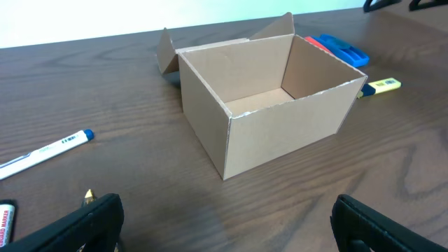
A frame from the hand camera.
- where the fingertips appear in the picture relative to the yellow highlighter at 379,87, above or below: below
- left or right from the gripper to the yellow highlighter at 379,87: right
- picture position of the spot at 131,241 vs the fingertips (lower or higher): lower
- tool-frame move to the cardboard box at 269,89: right by 8.0 cm, down by 4.9 cm, forward by 32.6 cm
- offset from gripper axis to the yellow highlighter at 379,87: right by 28.3 cm, down by 4.5 cm
